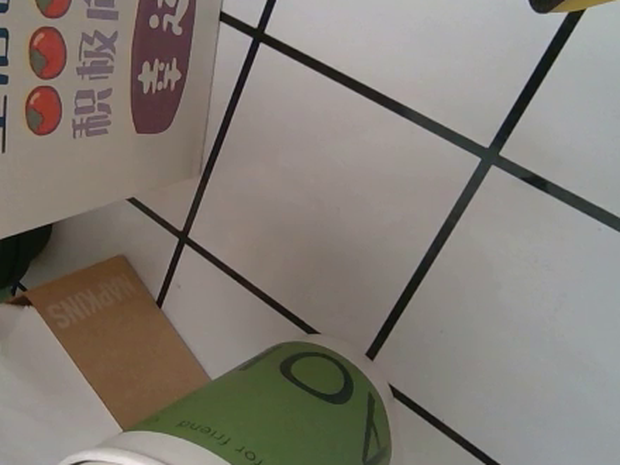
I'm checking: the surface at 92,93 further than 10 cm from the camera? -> yes
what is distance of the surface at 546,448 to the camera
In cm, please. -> 21
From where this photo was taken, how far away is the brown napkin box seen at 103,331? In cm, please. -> 25
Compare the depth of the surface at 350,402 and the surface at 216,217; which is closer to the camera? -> surface at 350,402
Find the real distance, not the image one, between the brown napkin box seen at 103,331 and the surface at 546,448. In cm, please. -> 18
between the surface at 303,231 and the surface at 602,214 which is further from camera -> surface at 303,231
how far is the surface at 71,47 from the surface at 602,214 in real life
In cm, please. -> 17
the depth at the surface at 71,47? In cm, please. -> 16
